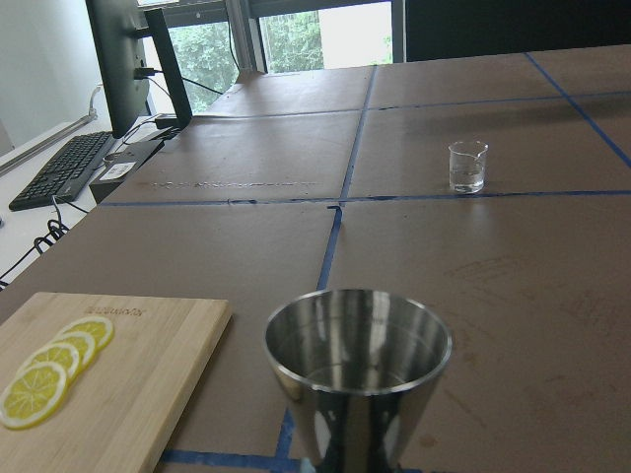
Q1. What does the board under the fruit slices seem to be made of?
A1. It seems to be made of light-coloured wood.

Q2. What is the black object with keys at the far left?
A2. A computer keyboard.

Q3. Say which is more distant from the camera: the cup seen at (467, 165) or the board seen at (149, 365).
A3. the cup

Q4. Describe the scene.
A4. A brown tabletop marked with lines of blue tape holds a shiny metal cup in front, a cutting board with lemon slices on the left, and a small clear beaker farther back. Beyond the left edge are a monitor, a keyboard and some cables. Windows in the background look out on greenery.

